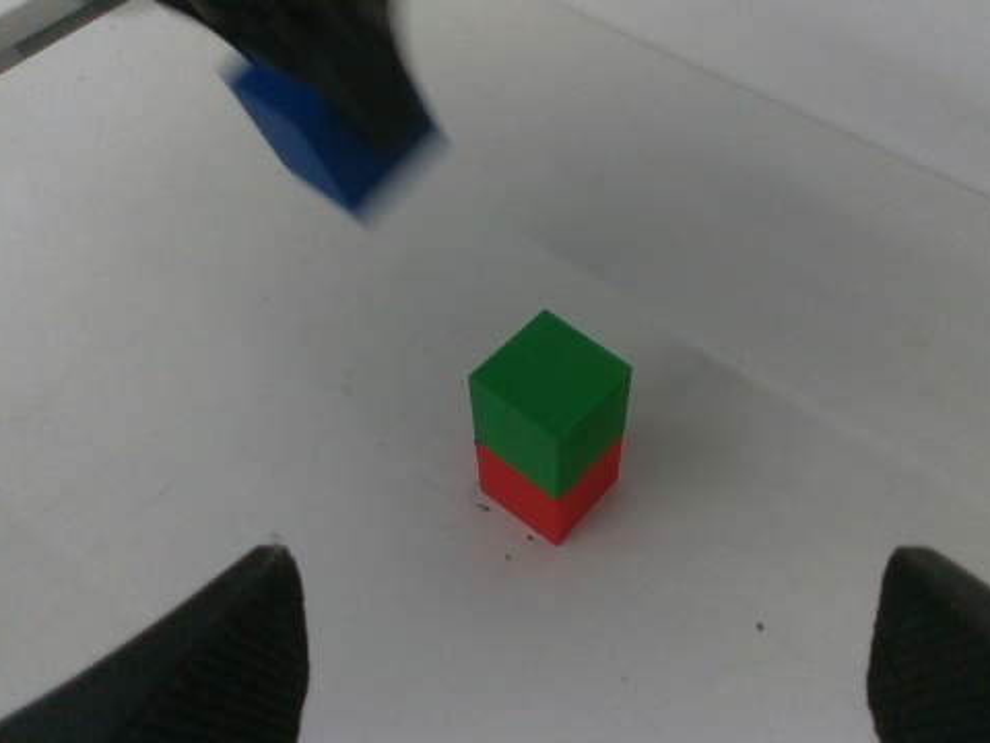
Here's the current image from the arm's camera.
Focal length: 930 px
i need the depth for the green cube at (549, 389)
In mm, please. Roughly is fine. Estimated at 387 millimetres.
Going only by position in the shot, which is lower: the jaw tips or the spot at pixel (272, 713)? In the shot, the spot at pixel (272, 713) appears lower than the jaw tips.
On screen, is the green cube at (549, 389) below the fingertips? No.
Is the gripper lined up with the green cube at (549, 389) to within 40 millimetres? No.
